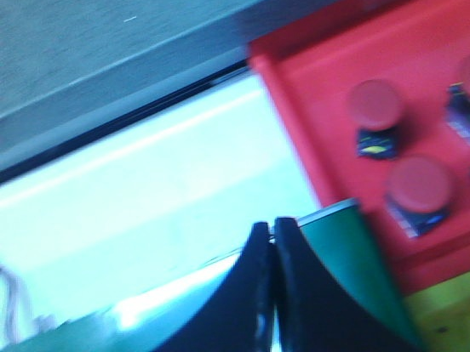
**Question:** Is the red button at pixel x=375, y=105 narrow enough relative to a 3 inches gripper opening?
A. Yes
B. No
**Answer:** A

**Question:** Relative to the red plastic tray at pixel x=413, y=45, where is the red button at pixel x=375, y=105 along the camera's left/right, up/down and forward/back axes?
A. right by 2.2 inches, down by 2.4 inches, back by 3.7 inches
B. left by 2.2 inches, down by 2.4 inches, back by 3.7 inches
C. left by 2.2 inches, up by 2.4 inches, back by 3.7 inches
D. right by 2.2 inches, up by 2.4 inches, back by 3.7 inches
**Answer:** B

